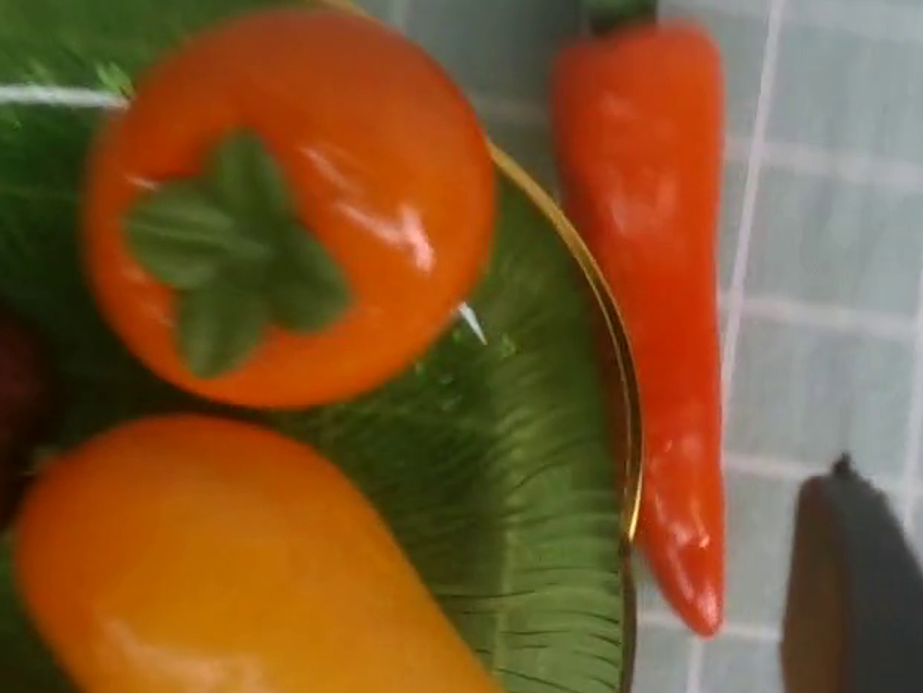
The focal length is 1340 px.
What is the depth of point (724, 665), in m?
0.332
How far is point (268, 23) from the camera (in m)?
0.266
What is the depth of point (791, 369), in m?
0.343
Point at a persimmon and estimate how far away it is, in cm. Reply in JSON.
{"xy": [289, 208], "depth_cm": 24.8}
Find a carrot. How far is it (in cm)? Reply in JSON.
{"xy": [638, 75], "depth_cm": 31.1}
